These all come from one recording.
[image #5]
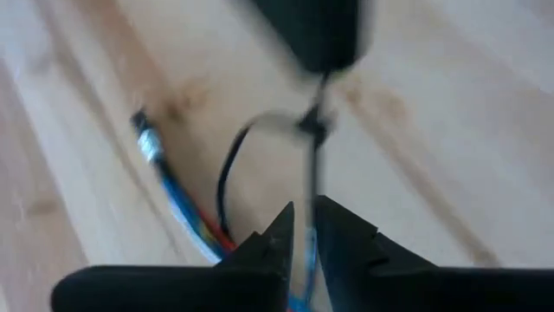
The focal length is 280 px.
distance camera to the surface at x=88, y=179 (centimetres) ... 16.3
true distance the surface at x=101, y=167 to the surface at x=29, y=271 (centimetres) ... 6.4
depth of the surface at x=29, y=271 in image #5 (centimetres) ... 14.8
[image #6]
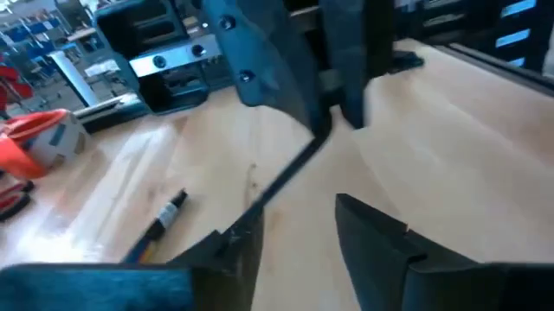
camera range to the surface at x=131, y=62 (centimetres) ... 13.2
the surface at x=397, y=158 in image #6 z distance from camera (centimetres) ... 19.8
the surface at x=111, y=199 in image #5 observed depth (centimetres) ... 15.8
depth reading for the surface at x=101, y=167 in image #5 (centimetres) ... 16.5
